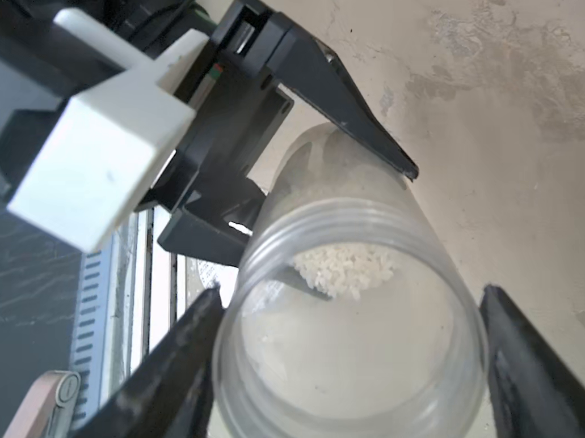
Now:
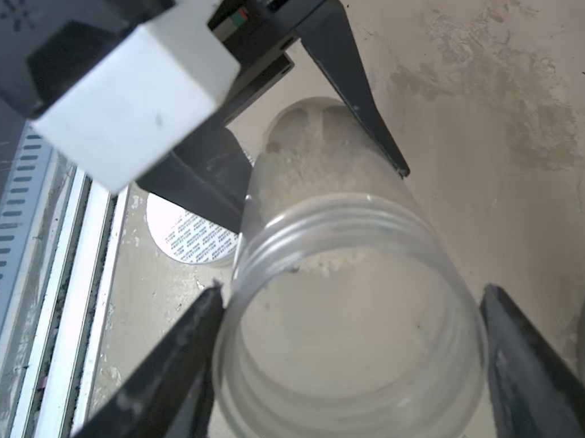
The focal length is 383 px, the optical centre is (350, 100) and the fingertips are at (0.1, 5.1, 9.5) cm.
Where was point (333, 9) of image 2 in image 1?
[297, 38]
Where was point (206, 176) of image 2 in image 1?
[223, 226]
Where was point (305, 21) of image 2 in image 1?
[273, 56]
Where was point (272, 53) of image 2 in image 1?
[253, 94]
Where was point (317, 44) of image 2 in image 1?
[290, 74]
